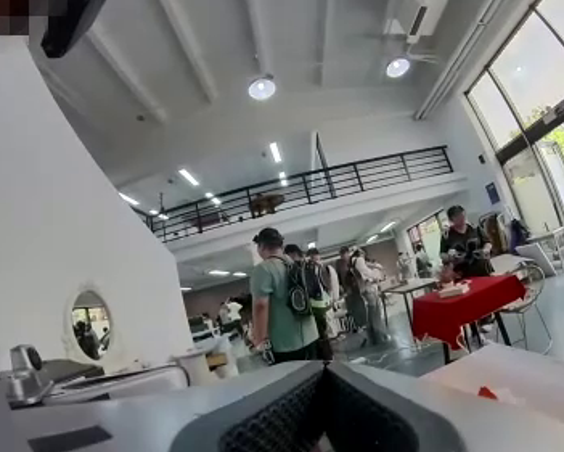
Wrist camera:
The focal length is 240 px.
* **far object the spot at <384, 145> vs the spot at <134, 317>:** The spot at <384, 145>
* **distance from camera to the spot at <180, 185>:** 853 cm
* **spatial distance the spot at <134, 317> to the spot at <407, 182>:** 538 cm
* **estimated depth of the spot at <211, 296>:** 843 cm
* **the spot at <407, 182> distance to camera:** 490 cm
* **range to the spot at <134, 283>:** 247 cm
